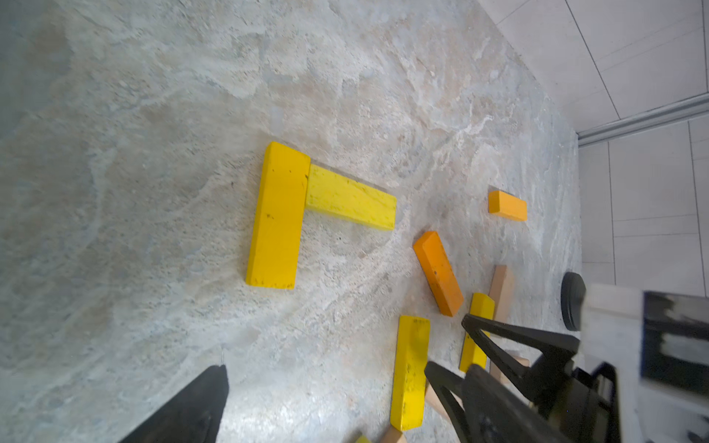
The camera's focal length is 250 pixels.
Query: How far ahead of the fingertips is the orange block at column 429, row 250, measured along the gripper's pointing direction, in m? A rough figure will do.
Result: 0.15 m.
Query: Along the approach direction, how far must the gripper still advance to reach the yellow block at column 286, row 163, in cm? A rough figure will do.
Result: 10 cm.
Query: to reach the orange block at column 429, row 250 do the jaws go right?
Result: Yes.
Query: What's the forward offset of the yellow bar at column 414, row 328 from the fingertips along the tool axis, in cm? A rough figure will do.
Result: 10 cm.
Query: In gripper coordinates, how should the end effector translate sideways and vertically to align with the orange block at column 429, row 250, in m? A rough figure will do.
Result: Right 0.08 m and down 0.04 m.
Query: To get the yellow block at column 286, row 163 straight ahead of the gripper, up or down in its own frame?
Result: Up.
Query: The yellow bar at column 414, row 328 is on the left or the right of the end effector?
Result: Right.
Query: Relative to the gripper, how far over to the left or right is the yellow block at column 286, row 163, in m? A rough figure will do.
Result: Left 0.04 m.
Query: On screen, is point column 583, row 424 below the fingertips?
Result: Yes.
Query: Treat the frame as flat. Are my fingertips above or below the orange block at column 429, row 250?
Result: Below.
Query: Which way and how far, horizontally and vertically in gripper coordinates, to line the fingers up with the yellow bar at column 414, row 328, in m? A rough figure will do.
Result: Right 0.06 m and down 0.09 m.
